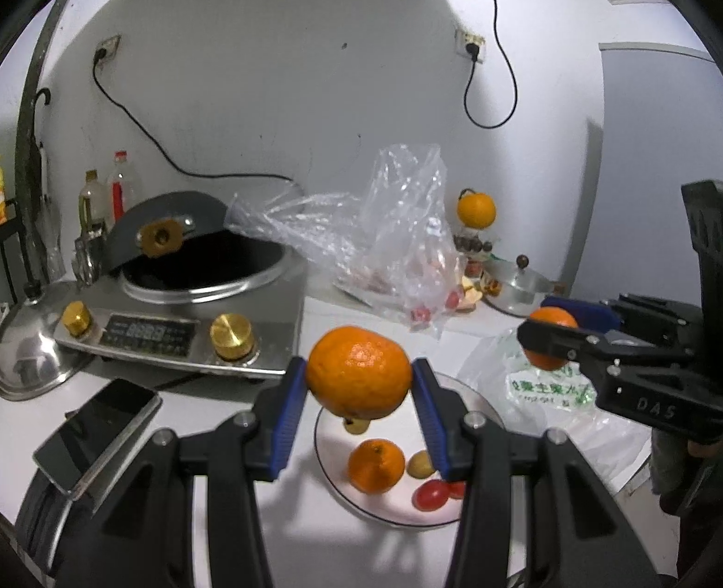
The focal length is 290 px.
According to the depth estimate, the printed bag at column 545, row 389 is 31 cm from the camera.
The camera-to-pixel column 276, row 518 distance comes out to 16 cm.
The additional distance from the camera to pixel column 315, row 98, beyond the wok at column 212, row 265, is 20 cm.
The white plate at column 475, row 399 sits 26 cm from the camera.
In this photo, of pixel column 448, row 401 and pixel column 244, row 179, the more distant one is pixel column 244, row 179.
